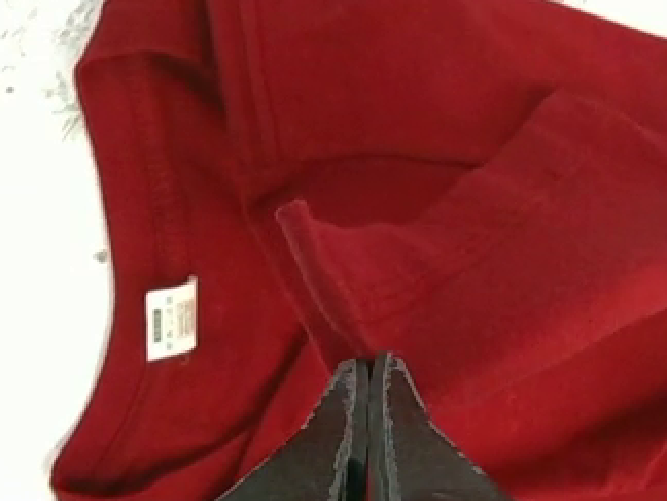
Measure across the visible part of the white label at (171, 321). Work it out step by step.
Physical size ≈ 2.4 cm
Edges: (171, 289), (171, 355)
Size in the image = 355 − 289 = 66 px
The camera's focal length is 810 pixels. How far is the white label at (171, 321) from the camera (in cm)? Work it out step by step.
Distance = focal length × physical size / size in the image = 810 × 2.4 / 66 = 29.5 cm
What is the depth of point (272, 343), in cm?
29.9
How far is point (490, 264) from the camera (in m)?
0.242
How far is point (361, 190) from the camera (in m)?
0.290
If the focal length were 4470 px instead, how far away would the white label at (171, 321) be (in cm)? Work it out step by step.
Distance = focal length × physical size / size in the image = 4470 × 2.4 / 66 = 162.5 cm
